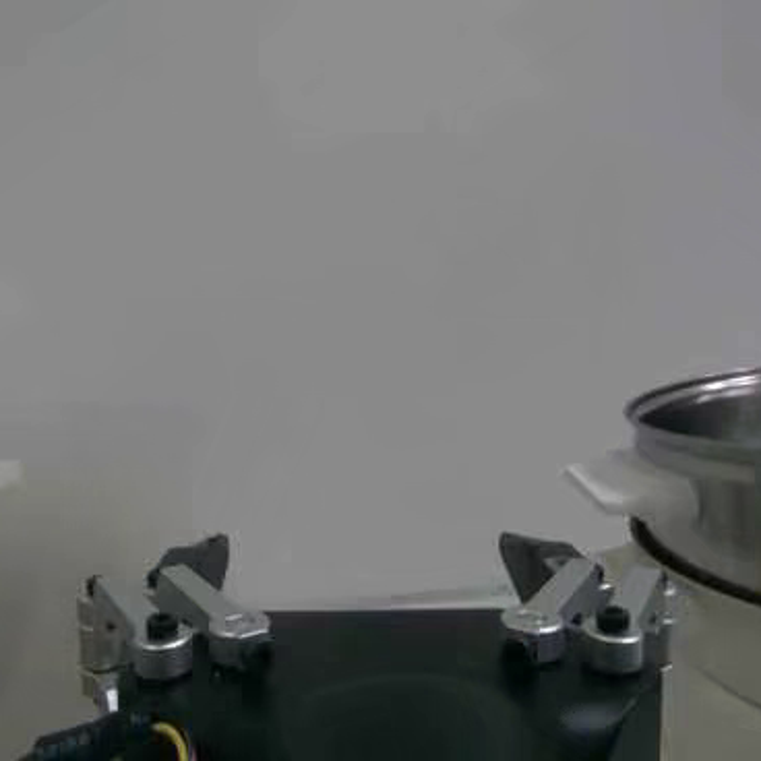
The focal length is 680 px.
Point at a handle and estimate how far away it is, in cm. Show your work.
Location: (635, 491)
Edge pixels: (563, 472), (696, 494)
Size in the image = sqrt((696 - 563)^2 + (494 - 472)^2) = 135 px
Real size: about 7.2 cm
Depth = focal length * real size / size in the image = 680 * 7.2 / 135 = 36.3 cm
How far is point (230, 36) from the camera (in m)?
0.622
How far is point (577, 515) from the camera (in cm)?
68.6
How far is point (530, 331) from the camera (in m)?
0.658
